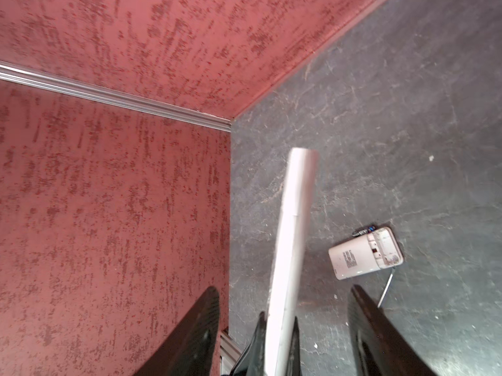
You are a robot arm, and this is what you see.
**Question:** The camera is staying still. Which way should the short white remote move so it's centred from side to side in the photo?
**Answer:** left

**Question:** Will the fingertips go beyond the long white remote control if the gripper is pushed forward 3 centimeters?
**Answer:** no

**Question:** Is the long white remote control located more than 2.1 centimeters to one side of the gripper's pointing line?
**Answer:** no

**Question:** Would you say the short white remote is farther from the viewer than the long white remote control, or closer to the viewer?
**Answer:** farther

